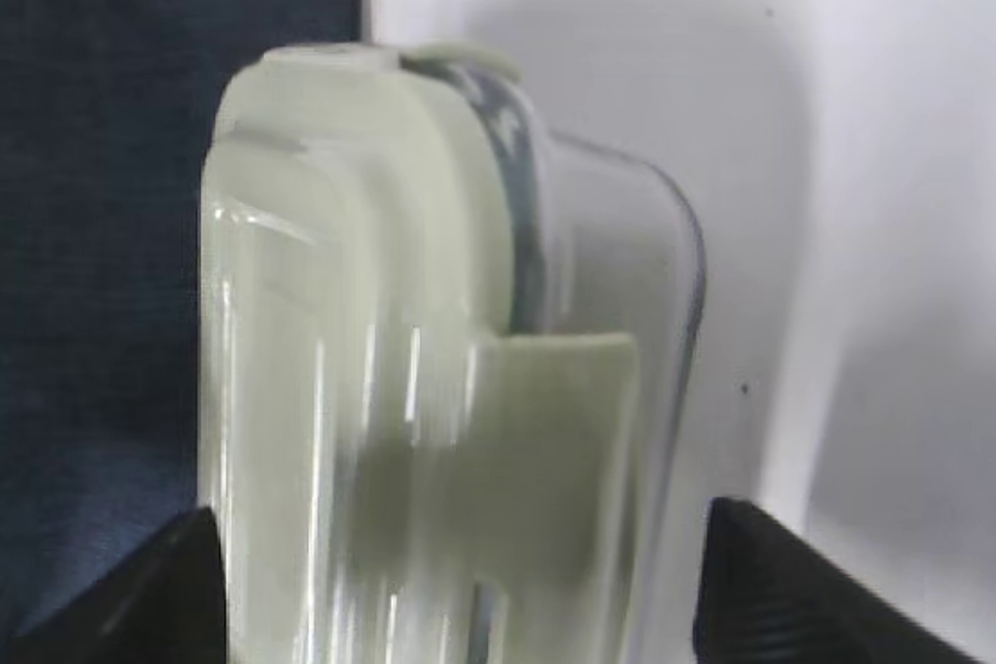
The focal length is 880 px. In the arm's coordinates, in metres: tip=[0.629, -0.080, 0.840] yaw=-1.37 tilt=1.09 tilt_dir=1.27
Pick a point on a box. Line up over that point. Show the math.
Box: pixel (392, 517)
Spot straight below the gripper: (460, 563)
Offset right in the picture ≈ -0.006 m
Offset up in the picture ≈ 0.006 m
Picture right, in the arm's axes = (cos(yaw), sin(yaw)) = (cos(-1.37), sin(-1.37)) = (0.199, -0.980)
Picture up, in the arm's axes = (-sin(yaw), cos(yaw)) = (0.980, 0.199)
Move = offset right * picture right + offset up * picture up = -0.006 * (0.199, -0.980) + 0.006 * (0.980, 0.199) = (0.005, 0.007) m
Goal = tip + move = (0.629, -0.080) + (0.005, 0.007) = (0.634, -0.073) m
Length of the move = sqrt(0.005^2 + 0.007^2) = 0.009 m
Already lined up (within 0.02 m)? 0.009 < 0.02, so yes
